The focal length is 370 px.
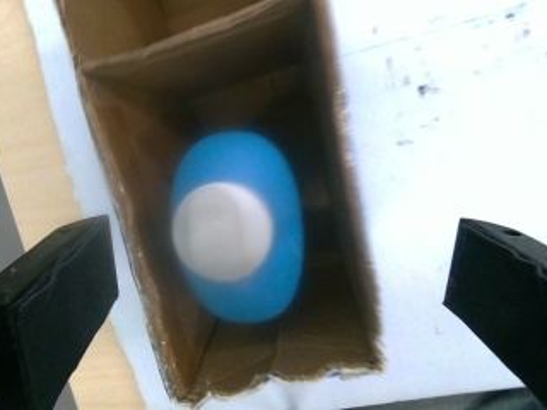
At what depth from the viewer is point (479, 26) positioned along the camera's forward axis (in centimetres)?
28.3

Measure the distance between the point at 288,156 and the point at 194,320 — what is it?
0.510 ft

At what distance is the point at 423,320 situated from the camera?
0.320m

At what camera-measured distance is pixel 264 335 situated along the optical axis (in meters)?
0.206

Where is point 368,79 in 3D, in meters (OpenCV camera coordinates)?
(0.072, -0.097, 0.293)

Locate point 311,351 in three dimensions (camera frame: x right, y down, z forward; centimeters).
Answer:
(1.8, 6.9, 17.6)

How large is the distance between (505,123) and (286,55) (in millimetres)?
179

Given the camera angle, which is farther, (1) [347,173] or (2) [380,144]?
(2) [380,144]

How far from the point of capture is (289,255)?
145 mm

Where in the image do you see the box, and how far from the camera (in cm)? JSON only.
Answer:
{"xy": [137, 171], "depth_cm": 16.9}

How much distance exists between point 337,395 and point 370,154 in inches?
8.44

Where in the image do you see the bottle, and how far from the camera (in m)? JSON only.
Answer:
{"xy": [238, 238], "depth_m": 0.117}

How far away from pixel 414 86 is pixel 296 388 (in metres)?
0.275

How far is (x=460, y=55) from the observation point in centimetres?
28.7

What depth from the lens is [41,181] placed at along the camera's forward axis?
33.9 cm

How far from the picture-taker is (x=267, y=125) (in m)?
0.301

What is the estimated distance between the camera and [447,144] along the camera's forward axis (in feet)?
0.975

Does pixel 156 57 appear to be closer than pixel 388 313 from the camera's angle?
Yes

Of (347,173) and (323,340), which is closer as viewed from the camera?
(347,173)
